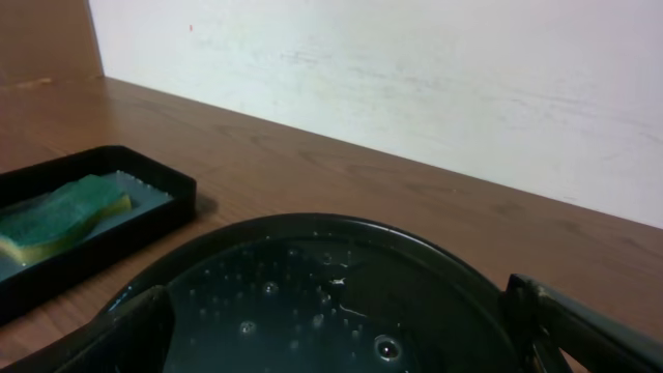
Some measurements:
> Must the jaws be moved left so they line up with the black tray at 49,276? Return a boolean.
True
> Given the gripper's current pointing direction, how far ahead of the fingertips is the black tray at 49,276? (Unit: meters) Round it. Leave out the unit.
0.15
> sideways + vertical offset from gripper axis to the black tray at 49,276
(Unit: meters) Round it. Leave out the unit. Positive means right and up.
(-0.23, -0.11)
